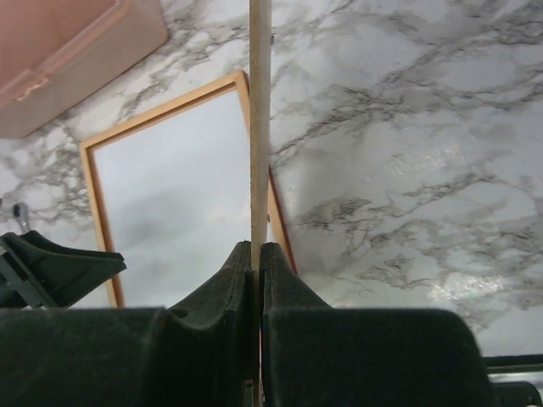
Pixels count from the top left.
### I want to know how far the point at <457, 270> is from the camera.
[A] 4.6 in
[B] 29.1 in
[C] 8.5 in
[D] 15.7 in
D

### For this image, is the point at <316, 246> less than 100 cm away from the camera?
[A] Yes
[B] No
A

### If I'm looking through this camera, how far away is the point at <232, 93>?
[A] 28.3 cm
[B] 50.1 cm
B

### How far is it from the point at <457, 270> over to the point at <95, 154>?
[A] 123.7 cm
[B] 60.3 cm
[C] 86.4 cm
B

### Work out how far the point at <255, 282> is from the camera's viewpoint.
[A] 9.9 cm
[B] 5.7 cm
A

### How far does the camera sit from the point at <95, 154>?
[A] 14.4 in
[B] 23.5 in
B

